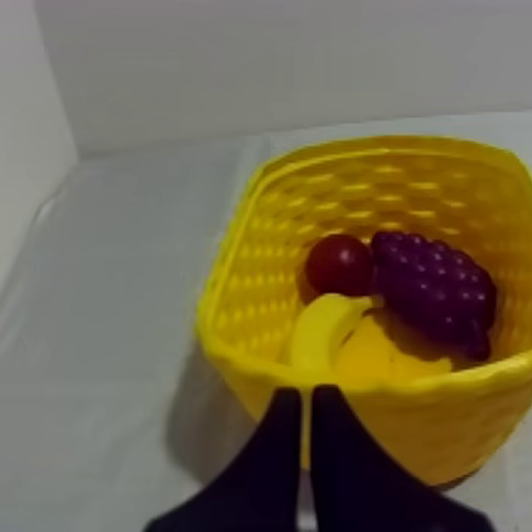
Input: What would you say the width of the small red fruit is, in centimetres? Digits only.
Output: 5
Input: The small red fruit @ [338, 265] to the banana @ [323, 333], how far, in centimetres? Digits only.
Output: 7
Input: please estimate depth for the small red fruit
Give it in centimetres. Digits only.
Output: 39
